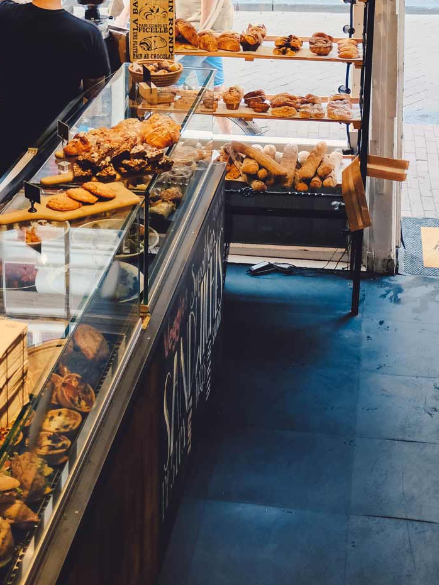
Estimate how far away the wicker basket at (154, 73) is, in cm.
417.2
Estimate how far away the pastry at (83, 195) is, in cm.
297.3
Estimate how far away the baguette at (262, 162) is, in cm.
530.1
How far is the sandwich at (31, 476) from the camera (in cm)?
210.7
